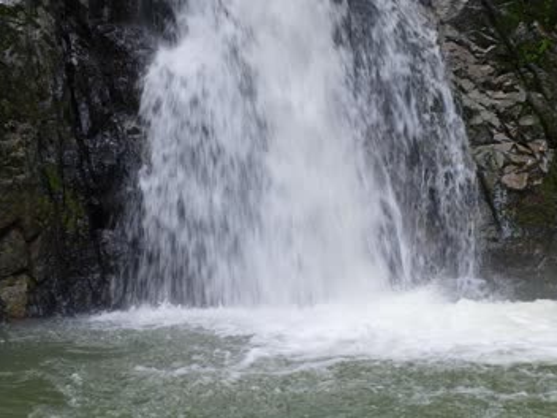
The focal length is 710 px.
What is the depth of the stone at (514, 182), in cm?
908.6
